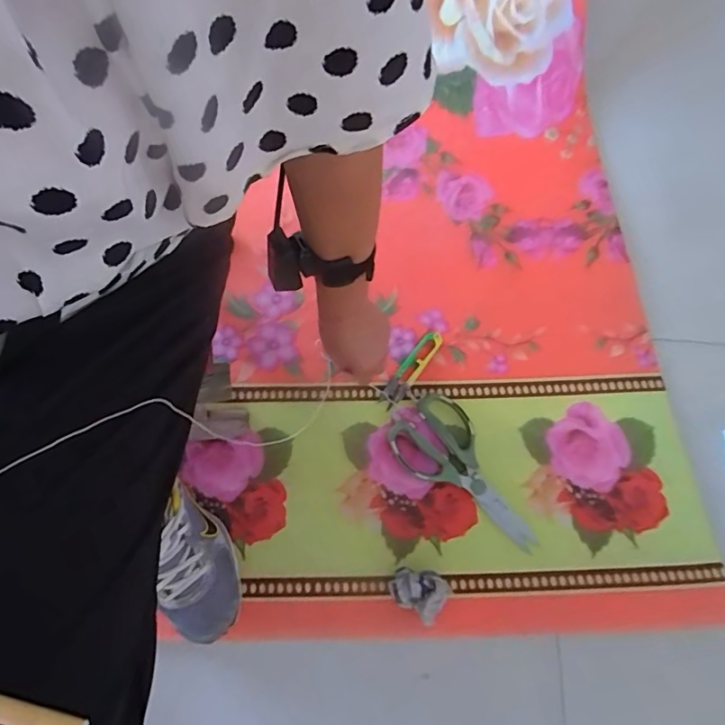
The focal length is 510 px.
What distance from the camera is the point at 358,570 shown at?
0.625 meters

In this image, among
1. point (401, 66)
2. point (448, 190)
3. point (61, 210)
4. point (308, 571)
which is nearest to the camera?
point (61, 210)

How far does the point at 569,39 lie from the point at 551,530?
0.731m

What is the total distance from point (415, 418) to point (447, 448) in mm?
51

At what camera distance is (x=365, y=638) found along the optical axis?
622mm

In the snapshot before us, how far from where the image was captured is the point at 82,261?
248mm

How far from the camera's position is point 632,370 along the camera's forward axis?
732 millimetres

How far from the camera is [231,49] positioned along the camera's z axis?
0.700ft

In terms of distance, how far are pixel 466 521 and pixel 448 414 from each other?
0.411 ft

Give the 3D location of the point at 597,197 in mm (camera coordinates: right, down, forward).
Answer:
(344, -250, 795)

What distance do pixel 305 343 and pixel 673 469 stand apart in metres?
0.478

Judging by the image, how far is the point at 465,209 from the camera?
76.9 centimetres

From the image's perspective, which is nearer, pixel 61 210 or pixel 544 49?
pixel 61 210

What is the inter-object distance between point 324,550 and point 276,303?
0.317 meters

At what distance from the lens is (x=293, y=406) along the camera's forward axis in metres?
0.657

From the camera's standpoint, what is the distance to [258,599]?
1.972 ft

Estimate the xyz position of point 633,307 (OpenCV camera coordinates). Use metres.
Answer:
(0.366, -0.081, 0.759)

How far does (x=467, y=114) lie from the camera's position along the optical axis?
2.629 feet

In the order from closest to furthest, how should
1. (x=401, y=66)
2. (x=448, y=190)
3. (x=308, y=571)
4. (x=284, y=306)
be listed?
(x=401, y=66) < (x=308, y=571) < (x=284, y=306) < (x=448, y=190)

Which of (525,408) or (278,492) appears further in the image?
(525,408)

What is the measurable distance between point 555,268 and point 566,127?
10.48 inches

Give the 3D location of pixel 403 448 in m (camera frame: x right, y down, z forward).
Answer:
(0.047, 0.103, 0.658)

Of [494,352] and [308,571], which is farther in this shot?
[494,352]
